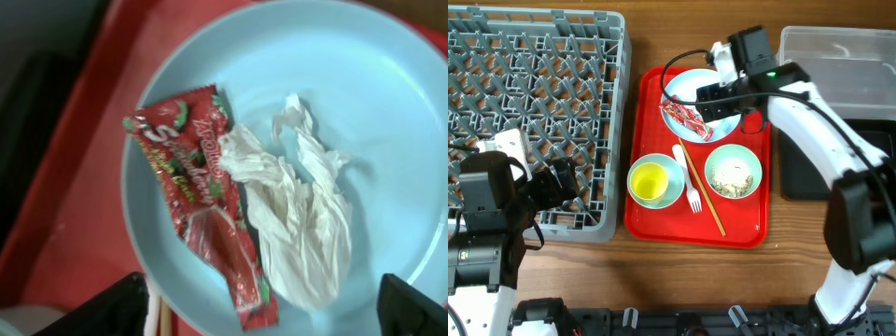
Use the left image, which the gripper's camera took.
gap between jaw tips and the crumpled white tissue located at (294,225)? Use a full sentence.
Distance from the claw tips to the crumpled white tissue located at (294,225) is estimated at 7.4 cm.
